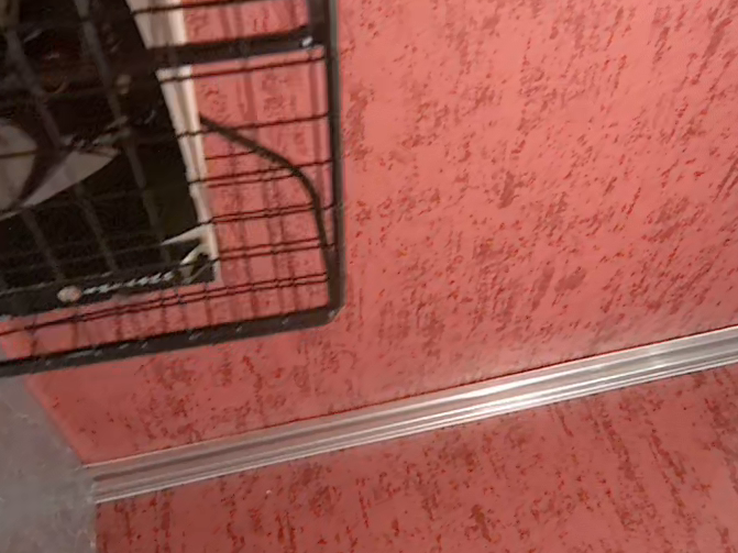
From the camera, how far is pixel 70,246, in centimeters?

~22.4 cm

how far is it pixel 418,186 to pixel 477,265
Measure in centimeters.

~14.5 cm

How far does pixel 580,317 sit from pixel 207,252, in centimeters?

~72.6 cm

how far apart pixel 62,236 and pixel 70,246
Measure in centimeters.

~0.5 cm

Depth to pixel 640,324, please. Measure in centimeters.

~93.2 cm

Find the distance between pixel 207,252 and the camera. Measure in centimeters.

~22.1 cm

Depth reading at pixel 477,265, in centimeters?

~75.3 cm

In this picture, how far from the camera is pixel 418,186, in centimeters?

~64.0 cm

